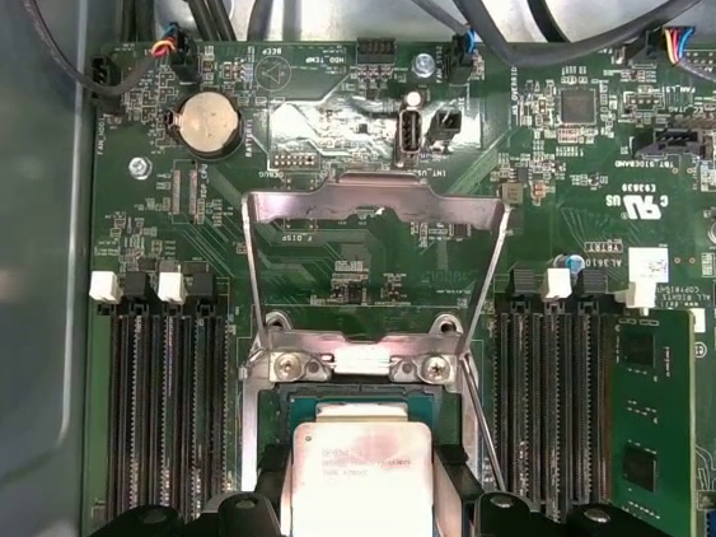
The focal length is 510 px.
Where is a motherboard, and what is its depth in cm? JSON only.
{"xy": [607, 346], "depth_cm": 15.6}
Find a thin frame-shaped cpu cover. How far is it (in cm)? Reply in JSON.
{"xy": [341, 197], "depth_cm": 16.3}
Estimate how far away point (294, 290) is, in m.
0.165
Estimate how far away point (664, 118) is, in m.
0.167
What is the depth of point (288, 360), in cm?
16.0
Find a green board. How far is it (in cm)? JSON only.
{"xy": [547, 140], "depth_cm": 16.7}
